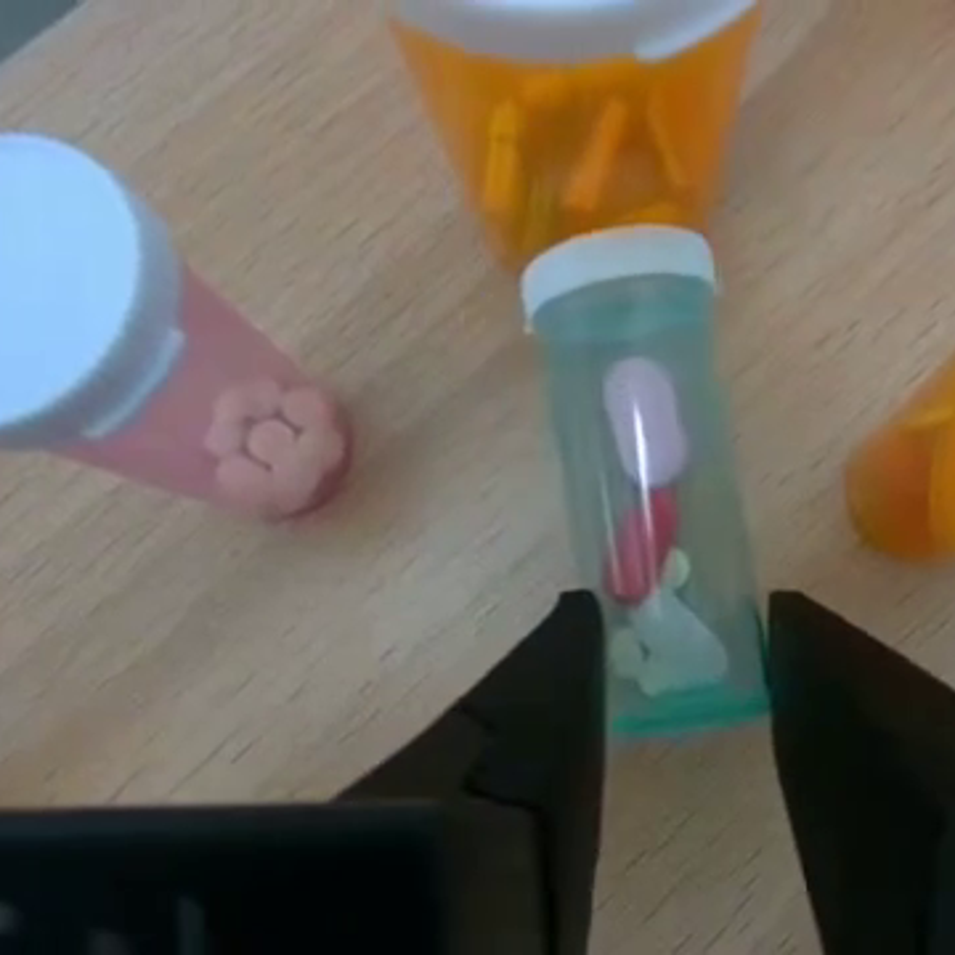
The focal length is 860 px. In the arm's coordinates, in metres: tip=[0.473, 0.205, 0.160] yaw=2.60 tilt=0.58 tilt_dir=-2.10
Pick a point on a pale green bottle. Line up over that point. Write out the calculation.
Pale green bottle: pixel (645, 505)
Where the gripper would land: (679, 635)
Offset right in the image: about -0.005 m
Offset up in the image: about 0.014 m
Image right, in the arm's axes = (cos(yaw), sin(yaw)) = (cos(2.60), sin(2.60)) = (-0.857, 0.516)
Image up, in the arm's axes = (-sin(yaw), cos(yaw)) = (-0.516, -0.857)
Move = offset right * image right + offset up * image up = -0.005 * (-0.857, 0.516) + 0.014 * (-0.516, -0.857) = (-0.003, -0.015) m
Goal = tip + move = (0.473, 0.205) + (-0.003, -0.015) = (0.470, 0.190) m
Length of the move = sqrt((-0.003)^2 + (-0.015)^2) = 0.015 m
Lined up before moving (within 0.02 m)? 0.015 < 0.02, so yes
